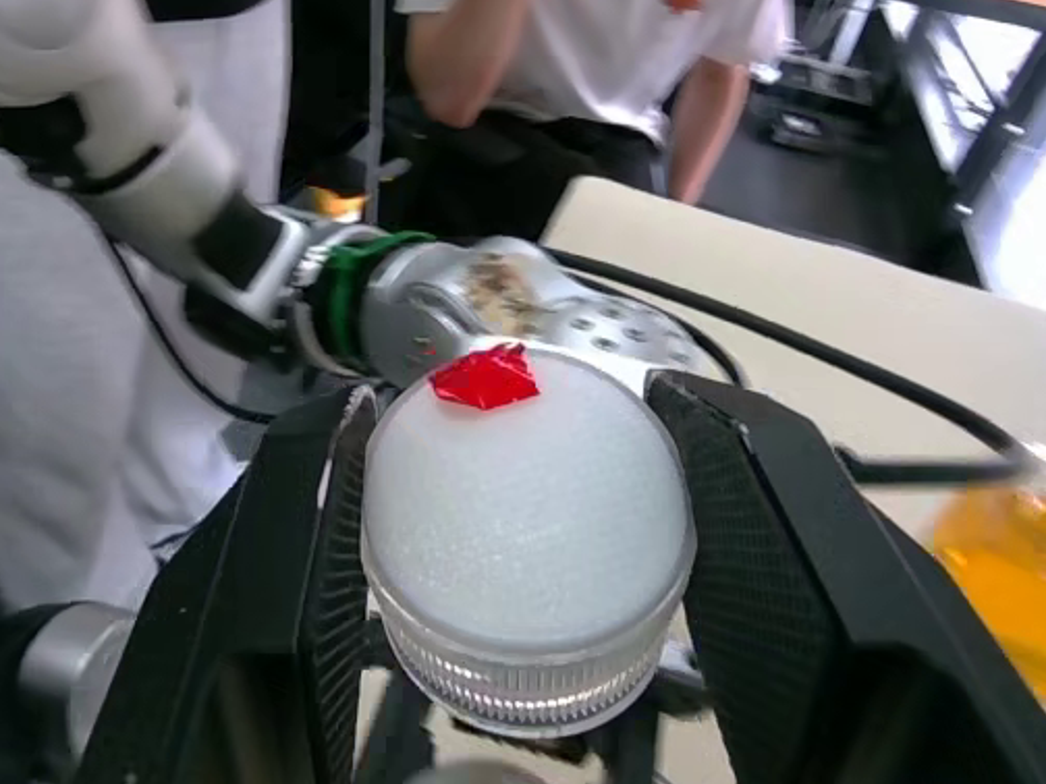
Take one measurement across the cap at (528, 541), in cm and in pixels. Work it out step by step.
True size ≈ 4.5 cm
Edges: (483, 351), (574, 732)
Apparent size = √((574 − 483)² + (732 − 351)²) = 392 px
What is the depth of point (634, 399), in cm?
9.9
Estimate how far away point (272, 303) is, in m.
0.32
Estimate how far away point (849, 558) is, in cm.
6.2
